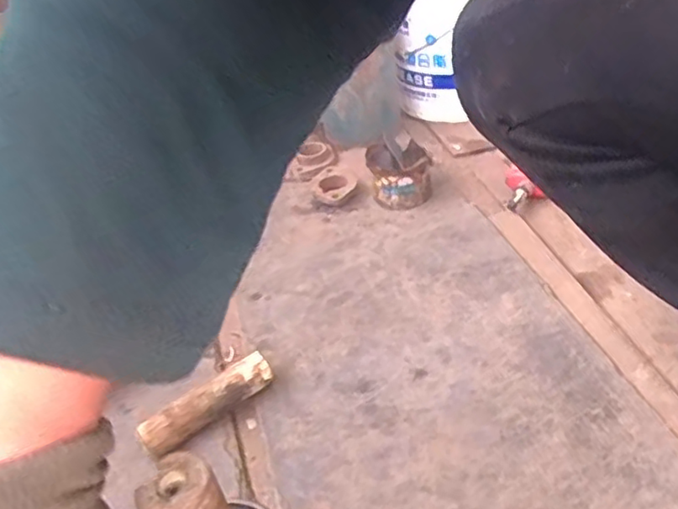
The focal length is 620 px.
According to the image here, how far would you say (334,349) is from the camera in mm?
779

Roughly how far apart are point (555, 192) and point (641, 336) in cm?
34.9

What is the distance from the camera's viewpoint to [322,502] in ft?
2.039

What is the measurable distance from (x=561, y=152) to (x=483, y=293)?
1.213ft

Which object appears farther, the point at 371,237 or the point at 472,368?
the point at 371,237

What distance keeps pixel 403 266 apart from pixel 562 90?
0.464m

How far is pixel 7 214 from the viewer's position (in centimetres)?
19.0

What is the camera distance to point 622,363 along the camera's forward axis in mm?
687

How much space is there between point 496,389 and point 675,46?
1.351 ft

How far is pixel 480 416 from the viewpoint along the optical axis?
658mm

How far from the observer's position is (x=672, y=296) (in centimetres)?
51.3

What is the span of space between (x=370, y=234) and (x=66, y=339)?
785mm

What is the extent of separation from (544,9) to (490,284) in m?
0.433

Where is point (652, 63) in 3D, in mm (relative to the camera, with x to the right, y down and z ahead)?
(230, -140, 415)

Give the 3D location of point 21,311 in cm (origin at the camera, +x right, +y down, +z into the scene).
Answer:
(-8.4, 1.5, 18.4)

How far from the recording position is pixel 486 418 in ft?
2.152

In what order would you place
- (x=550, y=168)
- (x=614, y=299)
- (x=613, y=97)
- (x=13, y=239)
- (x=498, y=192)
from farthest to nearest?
1. (x=498, y=192)
2. (x=614, y=299)
3. (x=550, y=168)
4. (x=613, y=97)
5. (x=13, y=239)

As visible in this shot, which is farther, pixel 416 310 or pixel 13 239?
pixel 416 310

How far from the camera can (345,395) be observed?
716 millimetres

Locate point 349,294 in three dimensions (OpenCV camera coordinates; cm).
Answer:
(2.1, 5.4, 84.7)

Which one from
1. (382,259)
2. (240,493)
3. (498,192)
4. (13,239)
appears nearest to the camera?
(13,239)

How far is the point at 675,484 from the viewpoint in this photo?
560 millimetres
